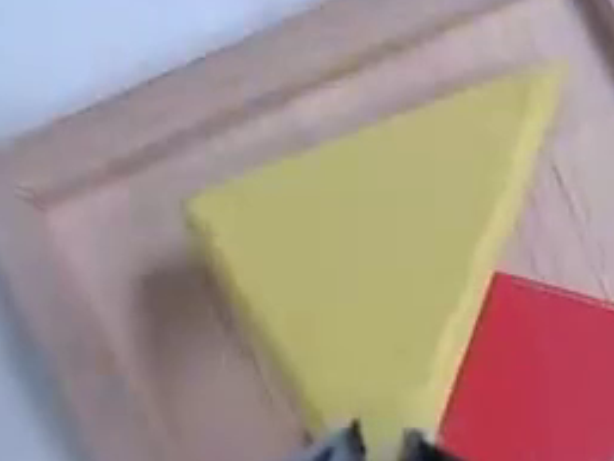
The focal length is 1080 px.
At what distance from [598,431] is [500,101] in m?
0.058

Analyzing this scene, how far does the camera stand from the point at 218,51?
194 millimetres

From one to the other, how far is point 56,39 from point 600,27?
0.096m

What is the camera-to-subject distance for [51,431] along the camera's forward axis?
18.6 centimetres

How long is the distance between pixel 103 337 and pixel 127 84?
4.4cm

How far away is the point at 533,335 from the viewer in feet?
0.589

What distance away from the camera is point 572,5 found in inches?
7.57

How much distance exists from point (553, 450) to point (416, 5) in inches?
3.19

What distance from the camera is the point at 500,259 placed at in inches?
7.37

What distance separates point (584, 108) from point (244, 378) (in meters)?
0.077

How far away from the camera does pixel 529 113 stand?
171mm

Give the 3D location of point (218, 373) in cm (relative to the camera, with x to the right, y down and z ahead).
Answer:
(-1.5, 2.5, 18.6)

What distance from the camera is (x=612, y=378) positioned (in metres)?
0.178

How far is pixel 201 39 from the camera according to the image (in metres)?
0.195

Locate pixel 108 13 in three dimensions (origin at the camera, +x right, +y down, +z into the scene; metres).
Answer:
(-0.034, -0.038, 0.196)

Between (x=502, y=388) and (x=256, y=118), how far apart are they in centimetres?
6.4

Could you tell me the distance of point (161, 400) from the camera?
186mm

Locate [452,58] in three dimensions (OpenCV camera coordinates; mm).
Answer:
(26, -31, 192)
